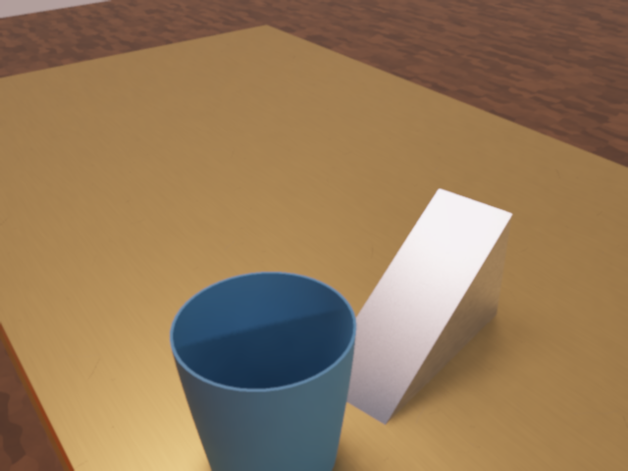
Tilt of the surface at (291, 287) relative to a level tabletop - 86°
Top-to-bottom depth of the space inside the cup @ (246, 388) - 3.2 in
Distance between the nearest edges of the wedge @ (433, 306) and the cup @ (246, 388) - 0.8 in
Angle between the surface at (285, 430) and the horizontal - 84°
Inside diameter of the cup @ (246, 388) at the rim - 3.4 in
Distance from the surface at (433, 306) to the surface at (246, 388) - 4.8 in
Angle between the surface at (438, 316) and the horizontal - 31°
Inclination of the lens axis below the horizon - 32°
